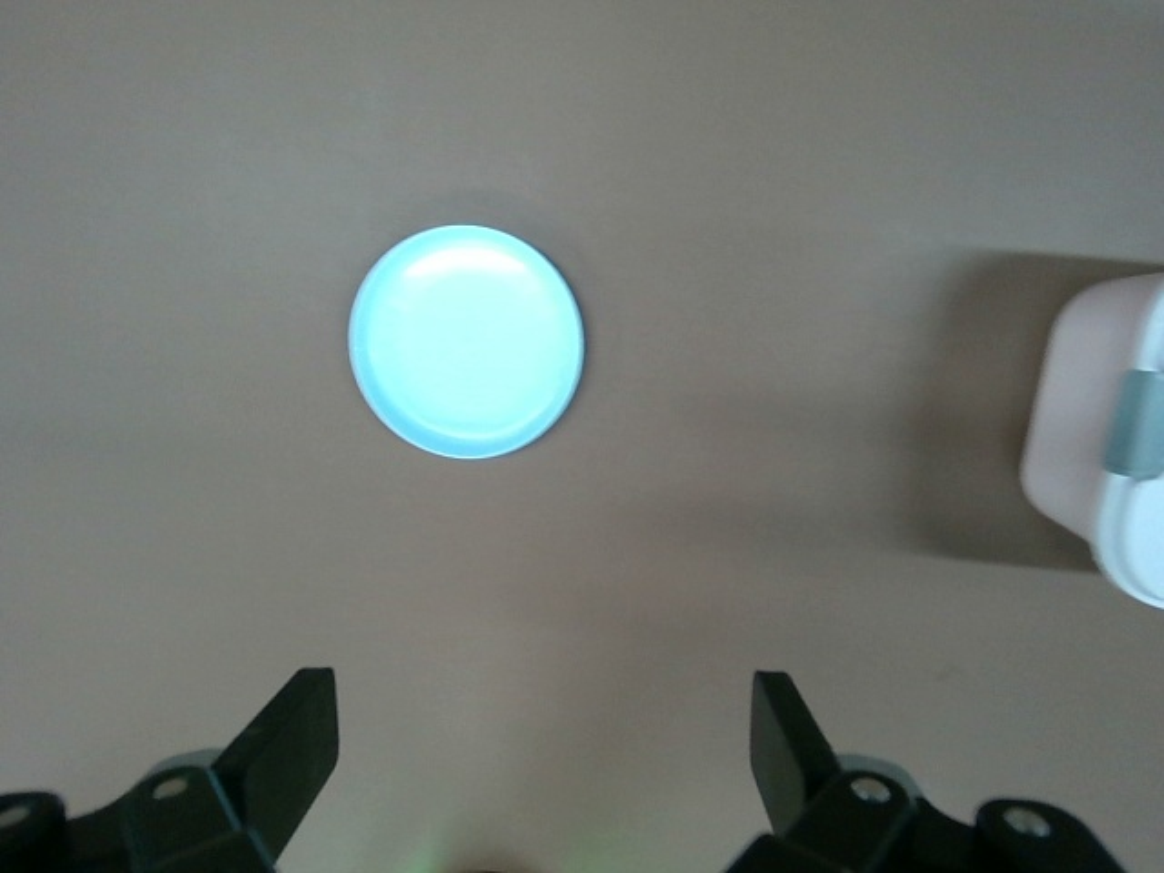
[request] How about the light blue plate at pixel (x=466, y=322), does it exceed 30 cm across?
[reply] no
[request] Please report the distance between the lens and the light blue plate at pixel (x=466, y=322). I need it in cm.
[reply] Its depth is about 57 cm.
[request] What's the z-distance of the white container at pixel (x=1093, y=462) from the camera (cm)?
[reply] Estimated at 47 cm.
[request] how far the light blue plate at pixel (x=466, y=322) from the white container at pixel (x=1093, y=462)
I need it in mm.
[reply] Looks like 467 mm.
